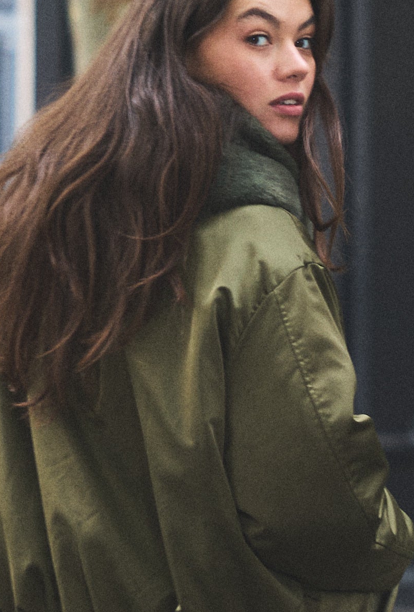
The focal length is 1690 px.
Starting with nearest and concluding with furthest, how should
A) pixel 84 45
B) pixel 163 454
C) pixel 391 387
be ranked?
pixel 163 454 → pixel 84 45 → pixel 391 387

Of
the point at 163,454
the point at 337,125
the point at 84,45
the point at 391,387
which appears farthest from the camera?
the point at 391,387

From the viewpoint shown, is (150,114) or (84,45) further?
(84,45)

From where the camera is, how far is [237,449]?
186 centimetres

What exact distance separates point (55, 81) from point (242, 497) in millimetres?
8734

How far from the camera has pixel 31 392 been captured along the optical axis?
196cm

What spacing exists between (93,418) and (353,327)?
24.3 ft

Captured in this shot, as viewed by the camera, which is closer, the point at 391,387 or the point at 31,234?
the point at 31,234

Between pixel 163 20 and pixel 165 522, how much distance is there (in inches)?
23.9

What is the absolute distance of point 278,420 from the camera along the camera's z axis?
6.06 ft

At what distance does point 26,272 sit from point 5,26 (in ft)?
69.7

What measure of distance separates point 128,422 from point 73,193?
0.89 feet

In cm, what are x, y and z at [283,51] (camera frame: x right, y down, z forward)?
(9, -31, 206)

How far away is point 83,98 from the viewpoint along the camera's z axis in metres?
2.04

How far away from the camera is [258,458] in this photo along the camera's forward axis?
184cm

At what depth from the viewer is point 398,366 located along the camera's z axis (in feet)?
30.0

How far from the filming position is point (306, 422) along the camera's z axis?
1846 millimetres

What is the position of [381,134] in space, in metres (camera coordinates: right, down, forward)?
(0.94, -0.92, 9.11)

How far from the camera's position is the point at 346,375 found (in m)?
1.87

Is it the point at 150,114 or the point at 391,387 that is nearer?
the point at 150,114

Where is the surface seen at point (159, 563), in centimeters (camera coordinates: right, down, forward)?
(-5, 29, 189)

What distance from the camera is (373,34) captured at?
29.9 feet

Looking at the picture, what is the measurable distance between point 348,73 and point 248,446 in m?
7.53
